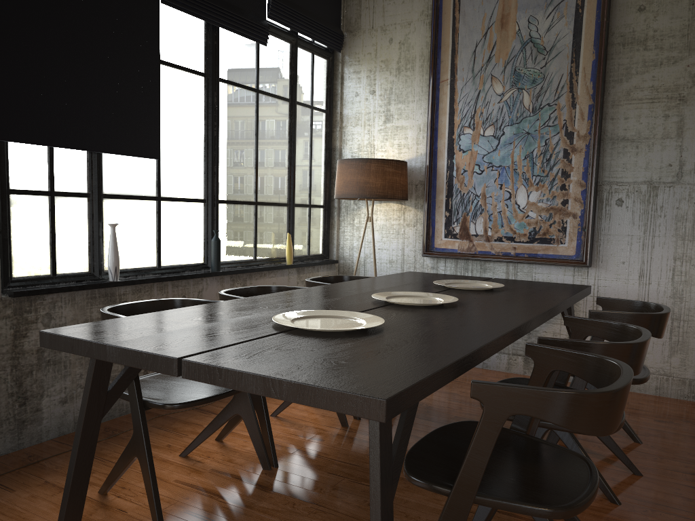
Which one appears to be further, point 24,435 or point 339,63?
point 339,63

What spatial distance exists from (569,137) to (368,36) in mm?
2437

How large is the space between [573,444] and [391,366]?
1.84m

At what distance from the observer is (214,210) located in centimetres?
518

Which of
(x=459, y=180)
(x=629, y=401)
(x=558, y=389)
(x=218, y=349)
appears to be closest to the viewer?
(x=558, y=389)

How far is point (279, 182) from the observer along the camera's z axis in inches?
236

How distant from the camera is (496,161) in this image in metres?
5.82

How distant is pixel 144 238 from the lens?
459 cm

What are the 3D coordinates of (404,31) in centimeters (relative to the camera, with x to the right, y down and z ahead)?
(60, -258, 625)

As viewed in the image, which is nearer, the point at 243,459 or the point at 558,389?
the point at 558,389

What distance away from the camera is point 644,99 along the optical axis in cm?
519

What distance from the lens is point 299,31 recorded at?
19.4 ft

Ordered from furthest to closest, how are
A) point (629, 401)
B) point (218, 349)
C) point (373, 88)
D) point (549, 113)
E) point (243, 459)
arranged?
point (373, 88) > point (549, 113) > point (629, 401) > point (243, 459) > point (218, 349)

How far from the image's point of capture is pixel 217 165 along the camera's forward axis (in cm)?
516

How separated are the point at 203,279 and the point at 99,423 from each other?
8.02ft

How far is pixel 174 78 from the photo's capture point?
4.72 meters

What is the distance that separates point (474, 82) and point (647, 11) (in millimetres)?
1548

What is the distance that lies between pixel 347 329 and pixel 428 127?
13.1 feet

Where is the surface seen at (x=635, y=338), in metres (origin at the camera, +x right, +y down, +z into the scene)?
(1.46, 0.30, 3.05)

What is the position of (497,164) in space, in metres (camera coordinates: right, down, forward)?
(1.45, -1.12, 5.81)

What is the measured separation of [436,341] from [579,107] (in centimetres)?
382

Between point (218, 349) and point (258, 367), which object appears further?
point (218, 349)

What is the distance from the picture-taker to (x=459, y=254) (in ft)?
19.7
